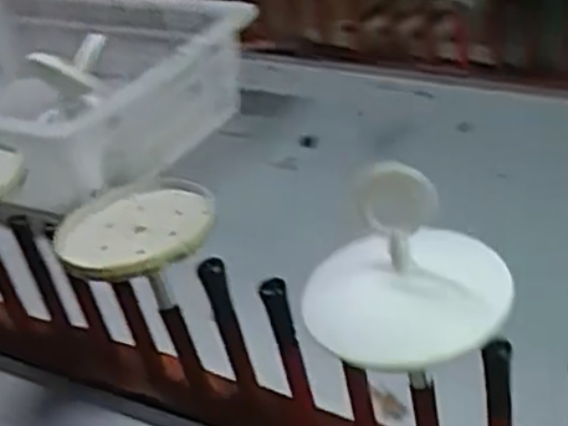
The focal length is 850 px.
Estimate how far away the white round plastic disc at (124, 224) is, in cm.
60.3
